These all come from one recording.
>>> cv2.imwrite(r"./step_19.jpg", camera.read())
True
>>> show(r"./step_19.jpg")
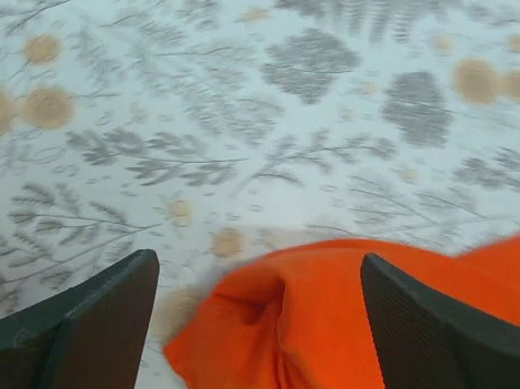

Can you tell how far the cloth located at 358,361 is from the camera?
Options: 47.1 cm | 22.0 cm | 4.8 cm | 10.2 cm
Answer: 22.0 cm
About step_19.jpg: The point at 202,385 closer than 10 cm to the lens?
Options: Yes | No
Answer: No
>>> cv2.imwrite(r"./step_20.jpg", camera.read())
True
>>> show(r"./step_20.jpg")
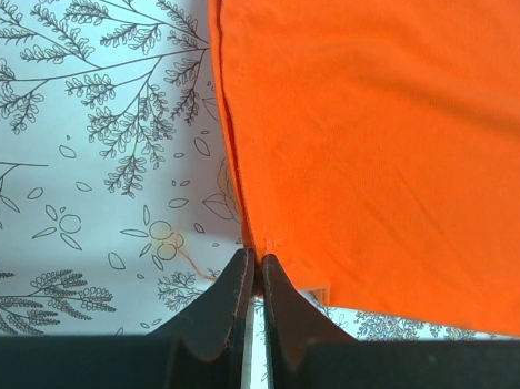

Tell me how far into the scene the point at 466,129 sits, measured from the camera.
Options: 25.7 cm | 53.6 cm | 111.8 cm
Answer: 25.7 cm
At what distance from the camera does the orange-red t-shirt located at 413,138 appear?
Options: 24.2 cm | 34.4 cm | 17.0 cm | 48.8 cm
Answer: 24.2 cm
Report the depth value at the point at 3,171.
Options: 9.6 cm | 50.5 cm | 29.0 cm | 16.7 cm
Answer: 16.7 cm
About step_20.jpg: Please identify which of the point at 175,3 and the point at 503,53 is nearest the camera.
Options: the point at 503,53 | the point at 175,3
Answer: the point at 175,3
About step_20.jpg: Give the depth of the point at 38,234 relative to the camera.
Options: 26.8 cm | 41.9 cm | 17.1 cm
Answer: 17.1 cm
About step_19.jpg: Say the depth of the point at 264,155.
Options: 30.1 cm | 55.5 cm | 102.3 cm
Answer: 30.1 cm
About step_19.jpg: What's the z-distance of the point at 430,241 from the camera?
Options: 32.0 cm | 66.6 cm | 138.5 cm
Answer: 32.0 cm
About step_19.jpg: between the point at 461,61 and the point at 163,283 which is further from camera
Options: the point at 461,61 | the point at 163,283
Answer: the point at 461,61
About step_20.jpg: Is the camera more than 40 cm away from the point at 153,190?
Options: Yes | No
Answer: No
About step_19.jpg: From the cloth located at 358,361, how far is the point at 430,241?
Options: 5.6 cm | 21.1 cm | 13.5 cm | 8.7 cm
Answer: 13.5 cm
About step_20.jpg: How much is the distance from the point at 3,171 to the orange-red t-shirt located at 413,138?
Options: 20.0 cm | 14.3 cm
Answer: 20.0 cm
